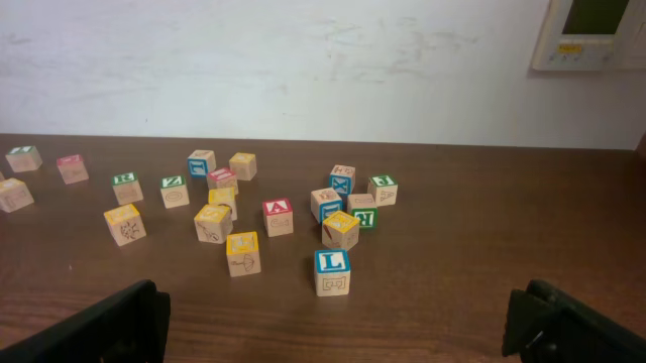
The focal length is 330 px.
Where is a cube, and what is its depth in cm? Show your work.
Pixel: (330, 260)
Edges: (332, 250), (333, 296)
Size in the image = sqrt((333 - 332)**2 + (296 - 250)**2) = 46 px
True size ~ 4.2 cm
Distance from the camera = focal length * true size / size in the image = 330 * 4.2 / 46 = 30.1 cm
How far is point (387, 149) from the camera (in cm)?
60.1
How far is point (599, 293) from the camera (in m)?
0.313
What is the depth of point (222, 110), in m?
0.608
